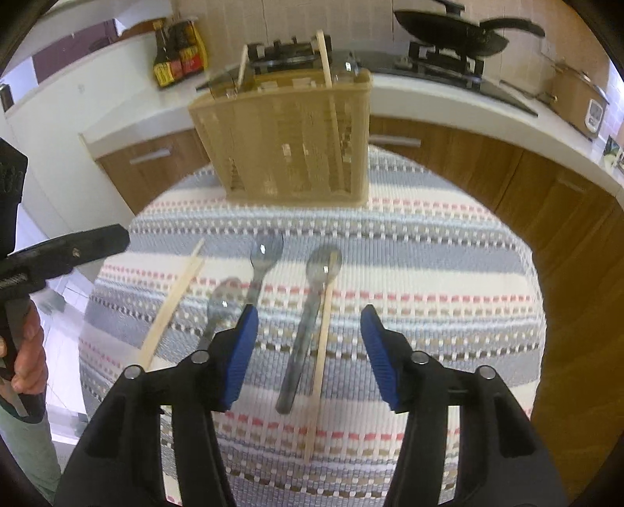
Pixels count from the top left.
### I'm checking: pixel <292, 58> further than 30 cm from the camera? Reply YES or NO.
YES

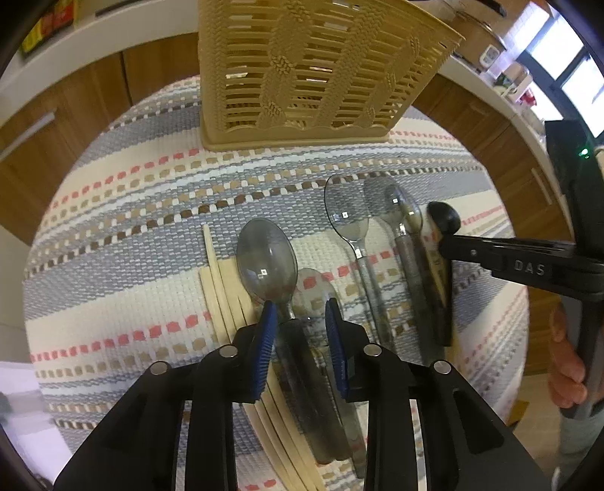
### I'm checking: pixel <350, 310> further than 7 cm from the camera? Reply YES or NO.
YES

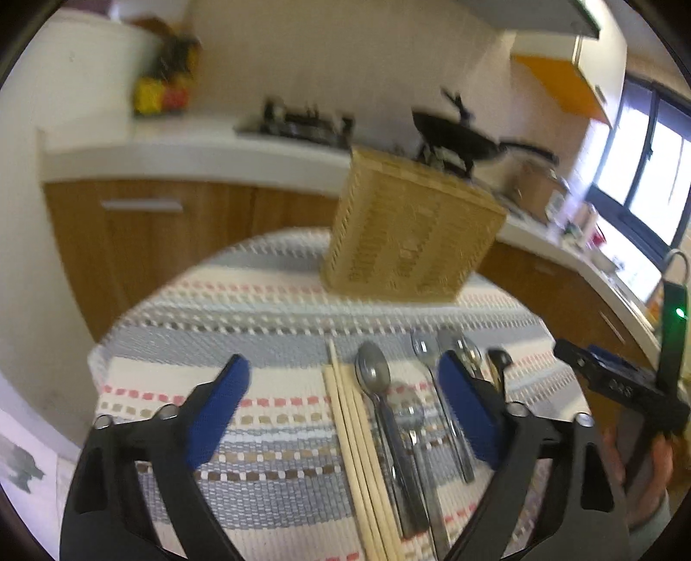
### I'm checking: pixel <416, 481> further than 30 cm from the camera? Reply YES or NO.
NO

